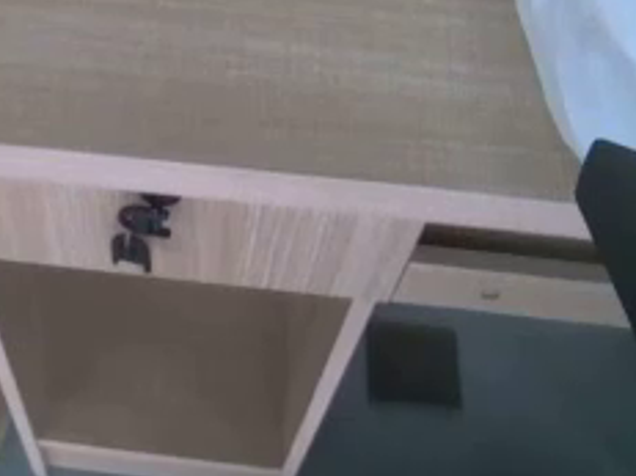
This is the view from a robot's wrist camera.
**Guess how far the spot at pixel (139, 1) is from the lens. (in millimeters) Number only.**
482

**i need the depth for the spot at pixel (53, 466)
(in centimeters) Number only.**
102.5

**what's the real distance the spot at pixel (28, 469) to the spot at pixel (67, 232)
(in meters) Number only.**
0.617

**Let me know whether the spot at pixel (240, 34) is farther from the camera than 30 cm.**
yes

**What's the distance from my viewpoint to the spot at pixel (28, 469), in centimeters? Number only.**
102.4

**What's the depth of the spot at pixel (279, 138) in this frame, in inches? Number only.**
17.6

